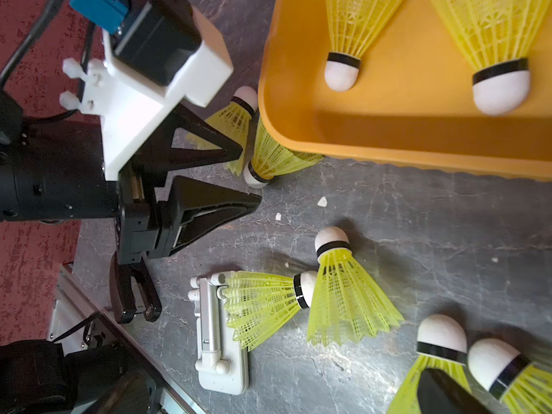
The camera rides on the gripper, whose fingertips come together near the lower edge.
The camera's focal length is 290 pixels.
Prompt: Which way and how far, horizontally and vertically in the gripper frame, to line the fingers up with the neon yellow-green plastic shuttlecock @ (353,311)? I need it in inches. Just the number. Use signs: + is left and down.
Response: [-1.8, 1.5]

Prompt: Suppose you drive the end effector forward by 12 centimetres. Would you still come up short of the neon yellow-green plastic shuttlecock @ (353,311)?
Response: No

